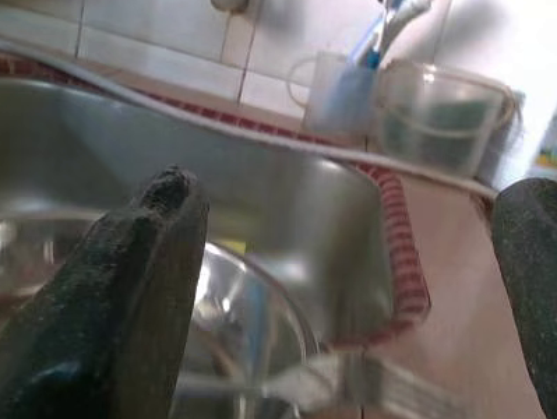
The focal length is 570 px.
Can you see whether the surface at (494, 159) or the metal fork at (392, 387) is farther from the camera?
the surface at (494, 159)
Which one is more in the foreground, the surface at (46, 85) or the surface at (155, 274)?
the surface at (155, 274)
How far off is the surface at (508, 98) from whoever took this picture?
51.1cm
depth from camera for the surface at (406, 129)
50.1cm
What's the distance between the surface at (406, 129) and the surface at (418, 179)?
4.8cm
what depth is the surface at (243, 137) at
53.9cm
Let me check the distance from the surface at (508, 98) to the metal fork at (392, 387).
39.3cm
